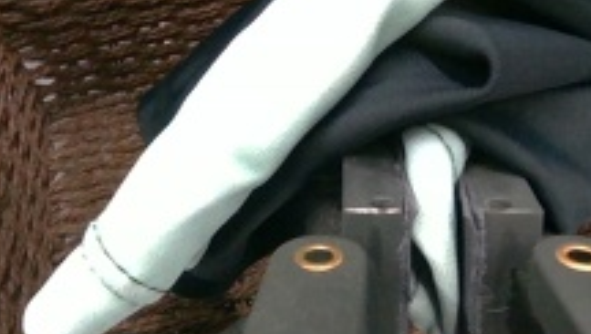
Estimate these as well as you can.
> Estimate the camera's range to the mint sleeve at (198,206). Answer in cm. Roughly is fine. Tell me briefly.
9 cm or so.
> Distance from the mint sleeve at (198,206) to the spot at pixel (129,23) (cm)? Roughly is fine. Tell me briefly.
Close to 29 cm.
> Distance of the spot at pixel (310,318) from the lens (cm)? Roughly is fine. Tell me briefly.
Approximately 6 cm.
> Is the spot at pixel (244,108) less than 20 cm away from where the picture was taken?
Yes.
> Between the spot at pixel (121,277) and the spot at pixel (565,280), which is nearer the lens? Tell me briefly.
The spot at pixel (565,280), it seems.
> Check which of the spot at pixel (389,61) and the spot at pixel (129,23) is farther from the camera. Tell me briefly.
Farther: the spot at pixel (129,23)
> I want to know how far the spot at pixel (299,4) is from the camera. Answer in cm. Roughly is fine. Tell me briefly.
Maybe 8 cm.
